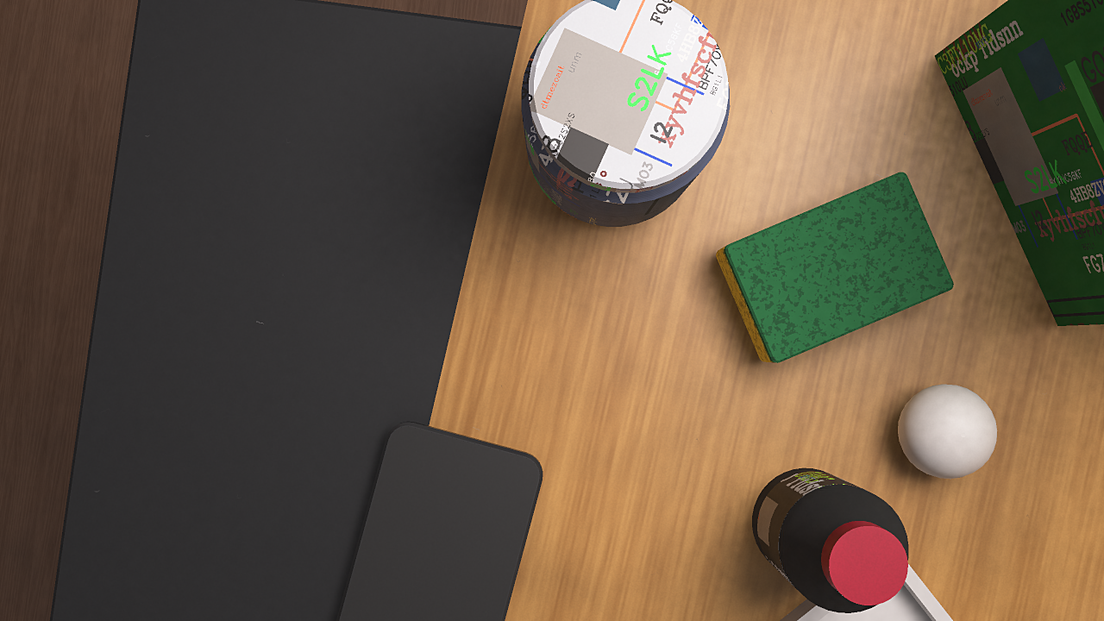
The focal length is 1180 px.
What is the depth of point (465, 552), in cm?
54.7
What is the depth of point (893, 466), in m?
0.556
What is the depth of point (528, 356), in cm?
55.8
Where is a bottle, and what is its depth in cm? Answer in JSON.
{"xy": [831, 540], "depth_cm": 45.2}
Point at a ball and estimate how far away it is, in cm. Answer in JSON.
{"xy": [947, 431], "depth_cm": 51.5}
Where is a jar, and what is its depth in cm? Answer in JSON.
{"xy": [623, 108], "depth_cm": 44.4}
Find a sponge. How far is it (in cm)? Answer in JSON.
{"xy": [834, 269], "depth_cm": 52.6}
